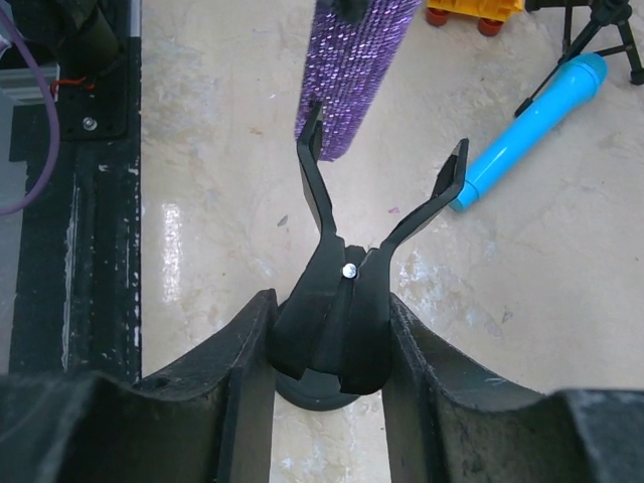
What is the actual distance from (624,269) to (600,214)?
6.1cm

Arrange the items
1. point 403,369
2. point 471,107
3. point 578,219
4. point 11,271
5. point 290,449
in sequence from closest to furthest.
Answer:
point 403,369, point 290,449, point 11,271, point 578,219, point 471,107

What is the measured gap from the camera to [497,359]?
405 mm

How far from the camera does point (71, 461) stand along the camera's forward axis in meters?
0.035

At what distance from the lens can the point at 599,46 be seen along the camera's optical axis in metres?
0.516

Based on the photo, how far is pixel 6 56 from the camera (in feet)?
1.593

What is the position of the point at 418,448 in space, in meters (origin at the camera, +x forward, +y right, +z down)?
(0.075, 0.017, 0.036)

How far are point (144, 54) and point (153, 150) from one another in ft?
0.408

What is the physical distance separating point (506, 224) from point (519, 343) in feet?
0.394

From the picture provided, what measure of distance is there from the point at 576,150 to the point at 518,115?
7.4cm

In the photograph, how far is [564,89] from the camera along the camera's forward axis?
450 millimetres

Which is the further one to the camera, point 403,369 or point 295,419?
point 295,419

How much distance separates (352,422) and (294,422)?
52mm

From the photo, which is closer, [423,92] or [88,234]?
[88,234]

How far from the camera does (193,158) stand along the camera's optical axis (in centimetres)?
46.2

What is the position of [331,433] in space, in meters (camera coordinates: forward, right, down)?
(0.383, 0.009, 0.170)

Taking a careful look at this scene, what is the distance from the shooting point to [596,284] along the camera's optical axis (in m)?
0.428

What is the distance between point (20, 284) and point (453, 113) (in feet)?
1.546

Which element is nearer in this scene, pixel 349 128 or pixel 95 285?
pixel 349 128

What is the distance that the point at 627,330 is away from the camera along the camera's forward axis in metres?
0.414

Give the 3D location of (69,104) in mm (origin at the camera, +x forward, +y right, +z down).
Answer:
(467, -266, -145)

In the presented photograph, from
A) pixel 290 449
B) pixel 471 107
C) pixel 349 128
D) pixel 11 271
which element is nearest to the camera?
pixel 349 128

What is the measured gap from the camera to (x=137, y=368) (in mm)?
395
